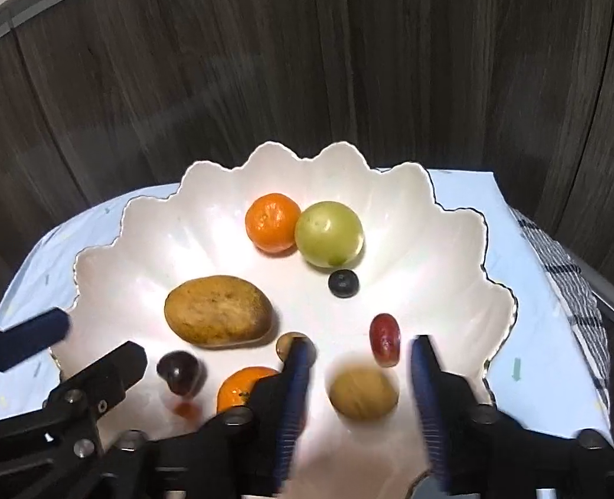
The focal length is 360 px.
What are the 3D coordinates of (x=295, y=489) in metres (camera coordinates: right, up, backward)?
(-0.010, -0.126, -0.161)

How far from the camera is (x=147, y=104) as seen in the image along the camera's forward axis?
424 millimetres

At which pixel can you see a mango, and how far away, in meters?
(218,311), 0.223 meters

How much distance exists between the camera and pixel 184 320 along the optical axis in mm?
222

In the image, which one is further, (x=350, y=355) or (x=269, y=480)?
(x=350, y=355)

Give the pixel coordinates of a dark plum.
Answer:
(181, 371)

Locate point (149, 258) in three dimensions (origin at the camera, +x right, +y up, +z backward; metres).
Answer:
(-0.129, -0.007, -0.278)

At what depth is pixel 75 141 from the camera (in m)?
0.40

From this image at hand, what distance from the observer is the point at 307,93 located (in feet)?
1.72

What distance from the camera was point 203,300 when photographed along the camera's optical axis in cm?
22.6

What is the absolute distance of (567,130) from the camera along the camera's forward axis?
0.803ft

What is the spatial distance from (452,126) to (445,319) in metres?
0.28

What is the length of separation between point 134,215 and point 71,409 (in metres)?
0.20

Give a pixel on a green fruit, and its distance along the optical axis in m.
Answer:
(329,234), 0.244 m

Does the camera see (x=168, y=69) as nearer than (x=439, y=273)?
No

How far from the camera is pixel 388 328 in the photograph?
8.30 inches

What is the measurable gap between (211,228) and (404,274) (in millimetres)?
161

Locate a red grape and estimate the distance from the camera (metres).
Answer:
[385, 341], 0.207 metres

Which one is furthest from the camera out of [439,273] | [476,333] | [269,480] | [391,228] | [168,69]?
[168,69]

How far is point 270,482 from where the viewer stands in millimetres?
64

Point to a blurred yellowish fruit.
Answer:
(363, 394)

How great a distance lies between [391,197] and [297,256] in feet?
0.28

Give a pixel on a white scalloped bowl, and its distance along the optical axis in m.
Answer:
(130,246), 0.269 m
